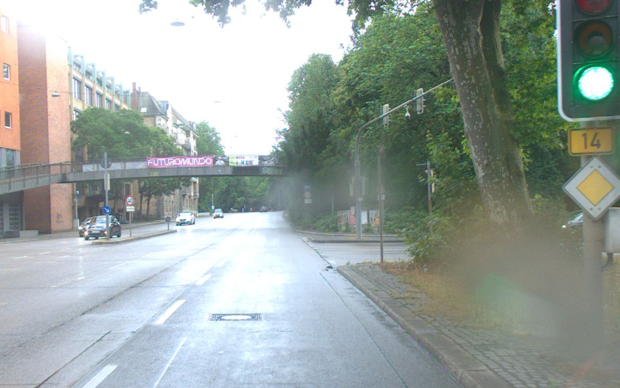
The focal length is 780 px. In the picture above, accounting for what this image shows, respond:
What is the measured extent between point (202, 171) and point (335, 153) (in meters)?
15.7

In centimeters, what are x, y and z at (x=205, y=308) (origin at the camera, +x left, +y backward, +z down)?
(172, -1272, 180)

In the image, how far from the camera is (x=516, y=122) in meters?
20.3

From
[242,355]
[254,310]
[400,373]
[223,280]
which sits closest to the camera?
[400,373]

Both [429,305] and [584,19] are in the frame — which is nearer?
[584,19]

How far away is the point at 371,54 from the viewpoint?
56750mm

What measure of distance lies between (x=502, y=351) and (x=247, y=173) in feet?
211

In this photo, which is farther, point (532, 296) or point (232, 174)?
point (232, 174)

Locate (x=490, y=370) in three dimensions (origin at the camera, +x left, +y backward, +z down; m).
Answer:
(-1.61, -7.00, 1.51)

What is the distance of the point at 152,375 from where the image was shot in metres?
7.46

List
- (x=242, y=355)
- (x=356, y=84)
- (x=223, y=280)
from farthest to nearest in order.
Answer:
1. (x=356, y=84)
2. (x=223, y=280)
3. (x=242, y=355)

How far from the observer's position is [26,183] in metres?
61.4

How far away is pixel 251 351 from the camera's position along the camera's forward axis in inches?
344

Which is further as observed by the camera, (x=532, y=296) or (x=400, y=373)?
(x=532, y=296)

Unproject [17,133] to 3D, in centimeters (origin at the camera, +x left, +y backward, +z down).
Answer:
(2576, -6759, -512)

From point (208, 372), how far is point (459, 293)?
5.94 m

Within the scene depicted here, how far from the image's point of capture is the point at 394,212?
55.6 m

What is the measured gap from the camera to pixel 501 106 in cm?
2023

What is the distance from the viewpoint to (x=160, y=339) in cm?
947

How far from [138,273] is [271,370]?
1377cm

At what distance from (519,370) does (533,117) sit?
15041 millimetres

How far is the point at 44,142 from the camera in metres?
73.6

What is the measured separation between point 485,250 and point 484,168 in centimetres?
195
